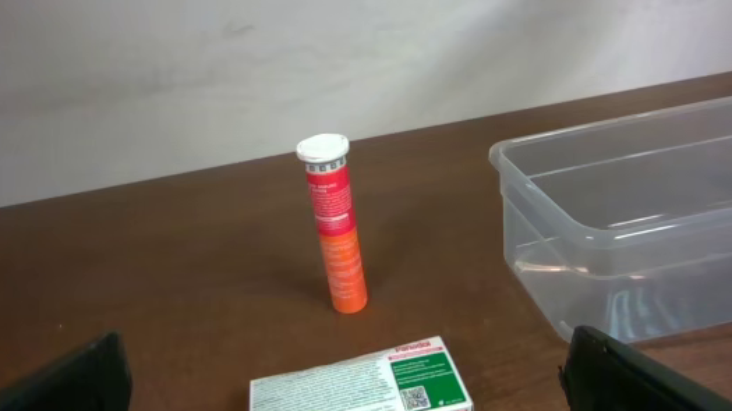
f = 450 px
Give me the range from the camera to the surface at (x=99, y=134). (in inches) Leave out the unit.
22.8
The surface at (x=400, y=172) from the surface at (x=483, y=17), distance (inches)? Leave out the unit.
9.4
Which is the closer of the two, the surface at (x=338, y=81) or the surface at (x=614, y=146)?
surface at (x=614, y=146)
